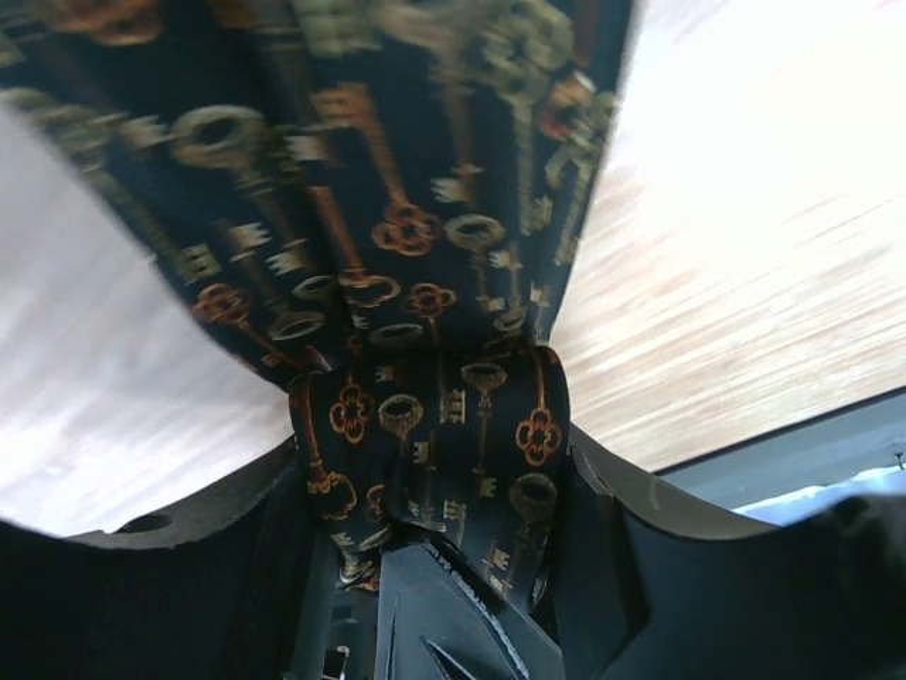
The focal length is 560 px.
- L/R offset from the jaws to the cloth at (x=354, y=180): Left by 11 mm.
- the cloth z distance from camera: 81 mm.
